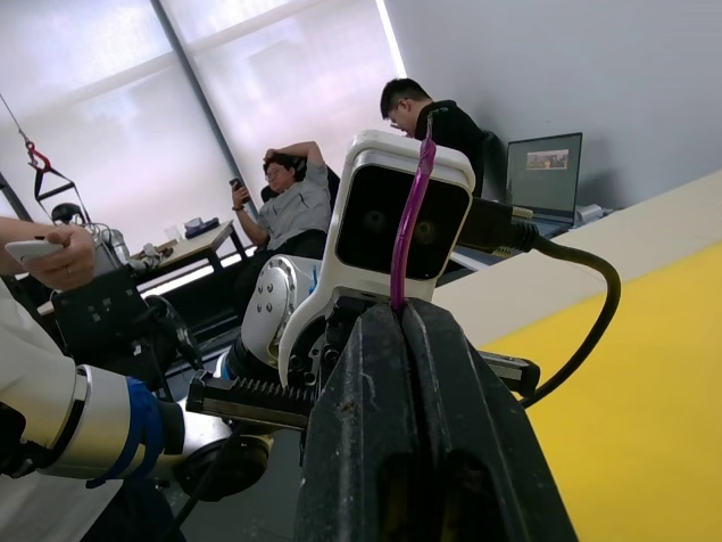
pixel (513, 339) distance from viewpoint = 0.491 m
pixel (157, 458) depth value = 0.306 m
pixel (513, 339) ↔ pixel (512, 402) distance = 0.451 m
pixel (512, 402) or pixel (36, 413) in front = Pixel (512, 402)
